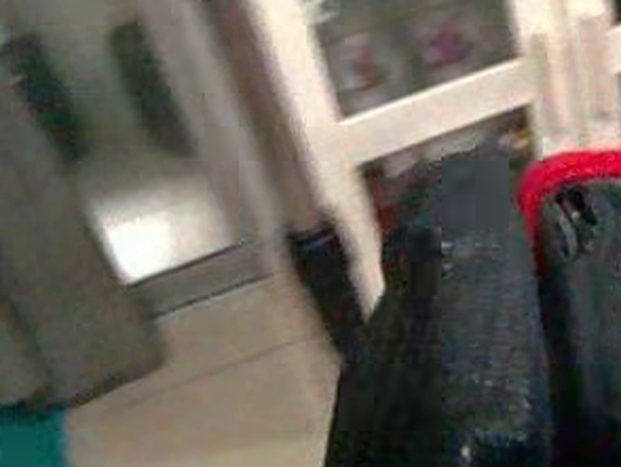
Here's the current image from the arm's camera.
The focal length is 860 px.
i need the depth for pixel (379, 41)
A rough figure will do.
That's 1.03 m.
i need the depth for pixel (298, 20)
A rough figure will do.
That's 0.91 m.
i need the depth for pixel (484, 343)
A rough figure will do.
That's 0.06 m.
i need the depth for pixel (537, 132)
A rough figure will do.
That's 1.04 m.
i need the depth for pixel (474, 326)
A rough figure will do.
That's 0.06 m.
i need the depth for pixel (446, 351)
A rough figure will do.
That's 0.06 m.
